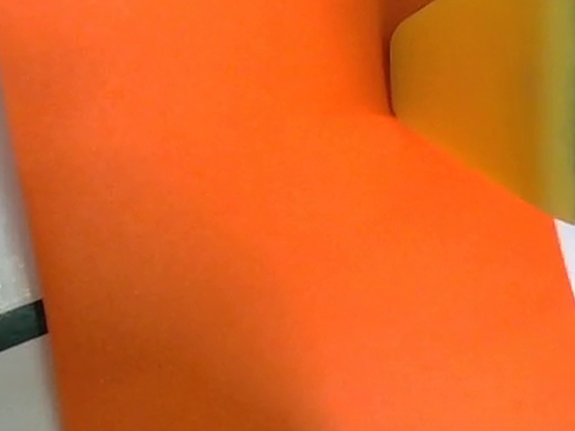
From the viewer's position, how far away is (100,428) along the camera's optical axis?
0.266 feet

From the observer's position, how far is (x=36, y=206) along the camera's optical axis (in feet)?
0.261

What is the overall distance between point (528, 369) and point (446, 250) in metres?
0.031

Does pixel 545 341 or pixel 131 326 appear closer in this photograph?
pixel 131 326

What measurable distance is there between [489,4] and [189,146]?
42mm

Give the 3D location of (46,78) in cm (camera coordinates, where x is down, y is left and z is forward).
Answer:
(-1.5, 2.7, 8.1)

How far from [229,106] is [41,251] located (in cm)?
3.1

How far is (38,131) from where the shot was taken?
80mm

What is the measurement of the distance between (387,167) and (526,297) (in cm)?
4.1

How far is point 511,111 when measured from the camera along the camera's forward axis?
3.26 inches

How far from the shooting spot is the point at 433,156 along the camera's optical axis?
0.113 meters

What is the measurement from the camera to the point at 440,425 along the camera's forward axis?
110 mm

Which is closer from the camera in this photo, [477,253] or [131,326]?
[131,326]

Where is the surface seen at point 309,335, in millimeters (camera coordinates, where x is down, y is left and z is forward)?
(18, -3, 98)

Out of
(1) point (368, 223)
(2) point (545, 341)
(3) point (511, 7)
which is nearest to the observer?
(3) point (511, 7)

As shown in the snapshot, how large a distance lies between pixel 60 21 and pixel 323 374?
0.058m

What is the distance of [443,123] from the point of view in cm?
9.6

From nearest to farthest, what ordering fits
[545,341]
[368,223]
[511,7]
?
1. [511,7]
2. [368,223]
3. [545,341]

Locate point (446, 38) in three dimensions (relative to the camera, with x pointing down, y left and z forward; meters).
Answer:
(-0.024, -0.022, 0.092)

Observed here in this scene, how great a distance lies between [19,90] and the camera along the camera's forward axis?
80 mm

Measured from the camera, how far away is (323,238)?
0.328 feet
